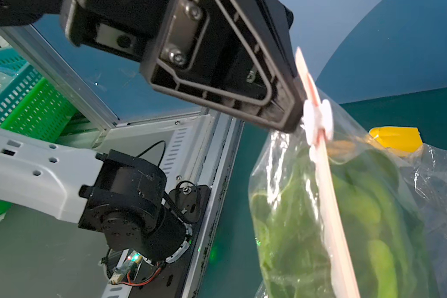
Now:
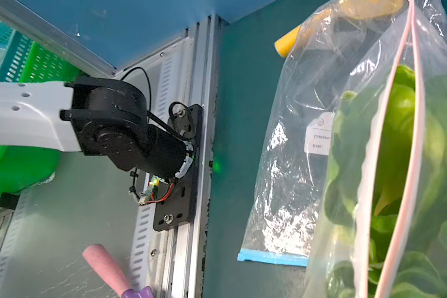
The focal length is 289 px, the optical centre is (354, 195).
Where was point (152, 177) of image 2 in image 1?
[134, 253]
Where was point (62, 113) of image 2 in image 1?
[83, 188]
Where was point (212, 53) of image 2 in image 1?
[231, 137]
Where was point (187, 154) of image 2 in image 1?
[185, 238]
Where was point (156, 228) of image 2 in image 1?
out of view
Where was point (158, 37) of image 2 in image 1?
[177, 105]
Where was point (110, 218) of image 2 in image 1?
[65, 287]
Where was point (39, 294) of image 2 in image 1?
out of view
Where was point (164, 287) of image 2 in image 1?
out of view
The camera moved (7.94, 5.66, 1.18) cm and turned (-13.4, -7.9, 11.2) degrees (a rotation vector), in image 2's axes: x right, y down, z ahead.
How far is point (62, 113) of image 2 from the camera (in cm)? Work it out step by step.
In image 1: (83, 188)
Lens distortion: small, but non-square pixels can throw off triangulation
Depth by eye ≈ 31.8 cm
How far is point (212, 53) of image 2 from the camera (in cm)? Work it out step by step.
In image 1: (231, 137)
Lens distortion: small, but non-square pixels can throw off triangulation
Depth by eye ≈ 55.7 cm
